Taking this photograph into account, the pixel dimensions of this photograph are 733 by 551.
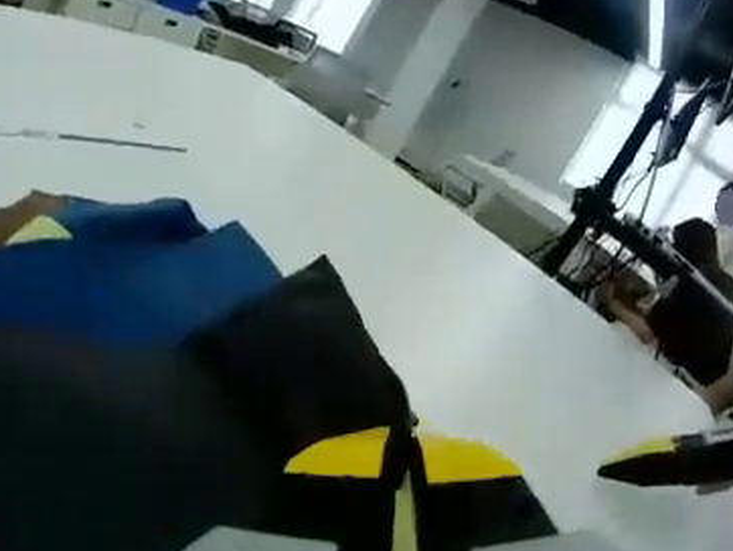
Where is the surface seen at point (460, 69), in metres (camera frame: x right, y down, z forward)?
(1.052, -2.344, 4.375)

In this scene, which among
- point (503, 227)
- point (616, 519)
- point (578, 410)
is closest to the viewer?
point (616, 519)

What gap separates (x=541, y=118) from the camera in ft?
13.213

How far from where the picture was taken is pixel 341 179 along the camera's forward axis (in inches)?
18.15

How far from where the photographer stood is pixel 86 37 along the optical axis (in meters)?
0.476

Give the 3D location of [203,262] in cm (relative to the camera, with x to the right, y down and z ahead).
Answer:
(-8.0, -0.6, 19.9)

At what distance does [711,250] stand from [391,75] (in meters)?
3.272

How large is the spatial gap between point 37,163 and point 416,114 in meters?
4.372

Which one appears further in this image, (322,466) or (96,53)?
(96,53)

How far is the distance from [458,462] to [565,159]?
4.543 meters

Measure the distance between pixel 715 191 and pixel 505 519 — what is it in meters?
4.656

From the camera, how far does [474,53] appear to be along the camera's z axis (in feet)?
14.030

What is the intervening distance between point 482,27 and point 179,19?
12.151 feet

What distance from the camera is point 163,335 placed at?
150mm

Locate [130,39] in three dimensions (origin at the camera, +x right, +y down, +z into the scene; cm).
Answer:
(-43.8, -41.5, 59.7)

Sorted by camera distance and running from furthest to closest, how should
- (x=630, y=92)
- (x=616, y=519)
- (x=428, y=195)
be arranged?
1. (x=630, y=92)
2. (x=428, y=195)
3. (x=616, y=519)

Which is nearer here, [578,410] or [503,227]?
[578,410]

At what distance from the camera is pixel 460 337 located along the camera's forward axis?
283mm

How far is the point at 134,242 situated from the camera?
0.584 ft

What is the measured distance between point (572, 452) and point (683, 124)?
4.879ft

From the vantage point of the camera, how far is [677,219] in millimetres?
3350

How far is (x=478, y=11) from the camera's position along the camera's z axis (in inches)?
147.72

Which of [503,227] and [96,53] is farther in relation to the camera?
[503,227]
